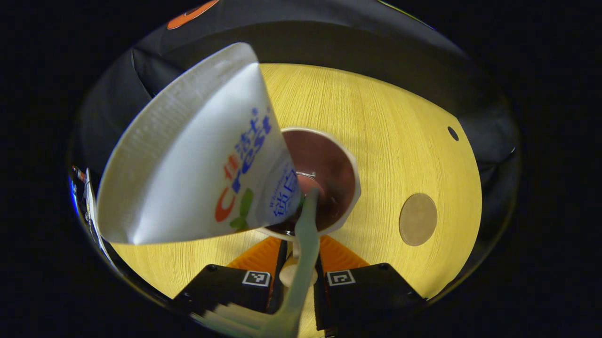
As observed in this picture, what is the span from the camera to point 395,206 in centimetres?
21.2

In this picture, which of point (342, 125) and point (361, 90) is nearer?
point (342, 125)

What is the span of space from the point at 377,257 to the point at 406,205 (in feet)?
0.375

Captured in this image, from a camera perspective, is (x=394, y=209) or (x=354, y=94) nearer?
(x=394, y=209)

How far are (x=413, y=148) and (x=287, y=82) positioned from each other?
34.0 centimetres

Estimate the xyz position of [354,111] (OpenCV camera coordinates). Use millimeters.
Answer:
(114, -140, 285)

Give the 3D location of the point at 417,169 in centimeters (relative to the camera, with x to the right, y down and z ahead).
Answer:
(23.8, -0.2, 23.9)

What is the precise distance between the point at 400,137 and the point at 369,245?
250 millimetres

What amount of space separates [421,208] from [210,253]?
1.246ft

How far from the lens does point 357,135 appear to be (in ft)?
0.852

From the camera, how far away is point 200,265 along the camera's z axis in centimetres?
15.7

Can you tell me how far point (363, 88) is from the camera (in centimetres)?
32.9

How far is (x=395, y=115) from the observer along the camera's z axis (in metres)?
0.291

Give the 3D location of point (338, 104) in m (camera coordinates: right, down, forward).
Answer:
(0.081, -0.158, 0.291)

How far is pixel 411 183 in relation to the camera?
0.747 ft

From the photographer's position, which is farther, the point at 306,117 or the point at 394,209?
the point at 306,117

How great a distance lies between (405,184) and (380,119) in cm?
16.5

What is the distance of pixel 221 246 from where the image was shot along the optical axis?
178 mm

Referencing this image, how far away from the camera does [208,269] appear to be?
0.060 metres

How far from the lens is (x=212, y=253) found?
0.559 ft

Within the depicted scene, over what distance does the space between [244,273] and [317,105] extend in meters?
0.322
